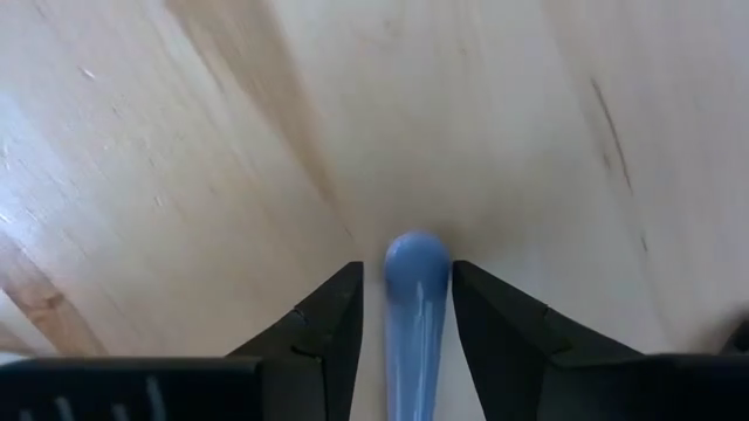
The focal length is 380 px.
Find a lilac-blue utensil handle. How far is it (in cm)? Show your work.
Pixel: (417, 306)
Endpoints: (385, 326), (442, 326)
Size in the image = 442 - 385 = 57 px
Actual size ≈ 1.8 cm
Distance = focal length * actual size / size in the image = 380 * 1.8 / 57 = 12.0 cm
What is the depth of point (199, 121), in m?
0.103
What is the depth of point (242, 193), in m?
0.108
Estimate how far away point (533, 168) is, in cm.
10.6
